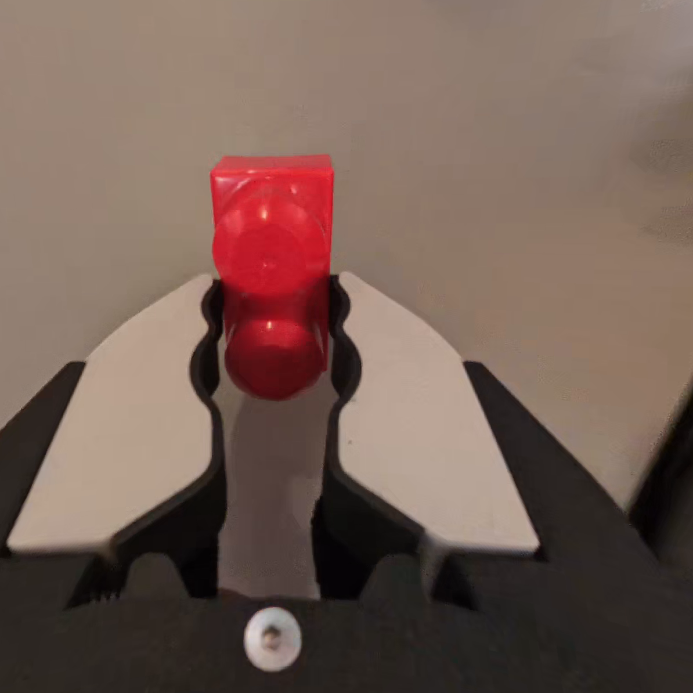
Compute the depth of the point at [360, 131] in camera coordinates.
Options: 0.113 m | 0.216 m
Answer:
0.216 m
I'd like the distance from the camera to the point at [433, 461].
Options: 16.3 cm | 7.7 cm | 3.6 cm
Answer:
7.7 cm
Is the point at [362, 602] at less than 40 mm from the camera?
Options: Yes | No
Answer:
No
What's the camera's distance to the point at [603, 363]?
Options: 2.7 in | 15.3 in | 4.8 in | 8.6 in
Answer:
8.6 in
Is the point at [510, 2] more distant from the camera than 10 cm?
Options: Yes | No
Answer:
Yes
